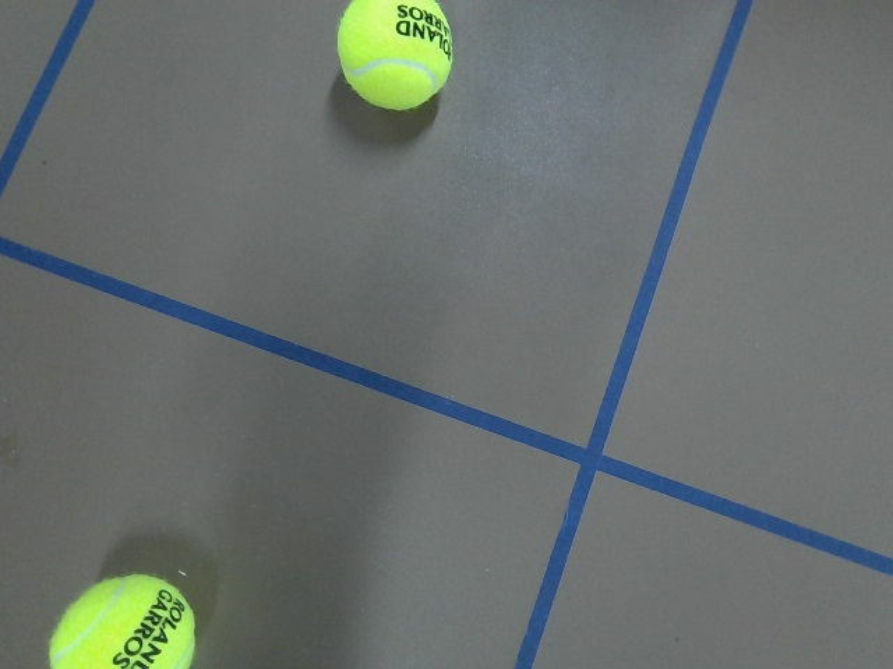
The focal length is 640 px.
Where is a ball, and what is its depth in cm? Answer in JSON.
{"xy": [395, 42], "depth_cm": 35.2}
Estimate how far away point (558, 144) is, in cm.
41.6
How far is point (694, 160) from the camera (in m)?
0.419
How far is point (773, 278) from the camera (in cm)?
41.3
